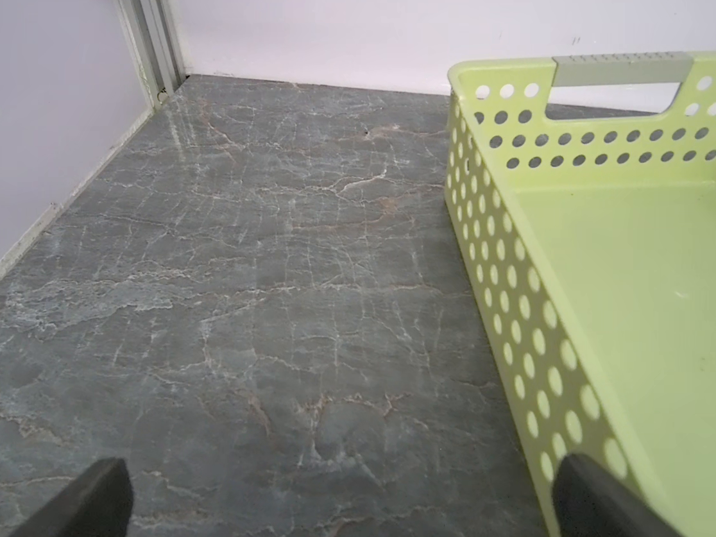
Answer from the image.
**What's the approach-axis offset to the green basket near column 704, row 250 from the fingertips, in cm?**
16.2

**What lateral offset separates the green basket near column 704, row 250 from the gripper's fingertips, in cm? Use signs: + is right.**
22.2

